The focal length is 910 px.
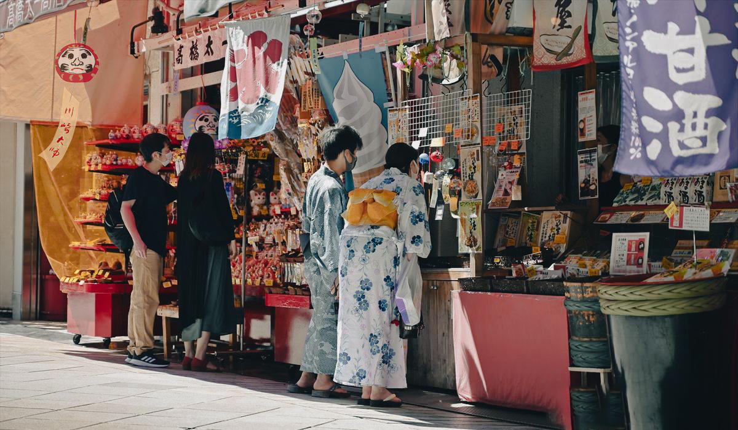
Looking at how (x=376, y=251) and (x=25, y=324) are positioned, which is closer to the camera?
(x=376, y=251)

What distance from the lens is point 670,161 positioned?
458cm

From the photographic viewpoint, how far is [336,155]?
743 centimetres

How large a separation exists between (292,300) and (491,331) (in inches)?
103

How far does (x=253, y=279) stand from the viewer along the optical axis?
32.4ft

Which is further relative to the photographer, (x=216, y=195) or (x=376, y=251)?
(x=216, y=195)

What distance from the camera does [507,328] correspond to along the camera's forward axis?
6758mm

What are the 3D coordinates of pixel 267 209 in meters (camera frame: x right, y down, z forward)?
(-1.13, -0.06, 10.12)

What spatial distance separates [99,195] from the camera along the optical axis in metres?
11.0

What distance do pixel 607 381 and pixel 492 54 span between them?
3.23 m

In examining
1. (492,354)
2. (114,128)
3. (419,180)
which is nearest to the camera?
(492,354)

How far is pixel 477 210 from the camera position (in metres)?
7.30

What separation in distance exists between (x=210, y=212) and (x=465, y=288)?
281 cm

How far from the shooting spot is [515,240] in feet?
26.1

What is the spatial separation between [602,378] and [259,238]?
5.04 meters

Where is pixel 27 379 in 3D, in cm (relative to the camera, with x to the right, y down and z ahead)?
(-292, 141, 782)

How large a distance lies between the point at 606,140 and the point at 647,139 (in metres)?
3.10

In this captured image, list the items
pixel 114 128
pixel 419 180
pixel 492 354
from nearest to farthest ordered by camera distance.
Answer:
pixel 492 354 < pixel 419 180 < pixel 114 128

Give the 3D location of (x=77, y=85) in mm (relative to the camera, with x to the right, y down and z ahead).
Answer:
(-3755, -1666, 11766)

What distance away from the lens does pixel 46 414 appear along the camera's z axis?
6.25 meters

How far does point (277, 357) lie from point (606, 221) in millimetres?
3654

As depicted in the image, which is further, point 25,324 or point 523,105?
point 25,324

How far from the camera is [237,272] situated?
1002 centimetres
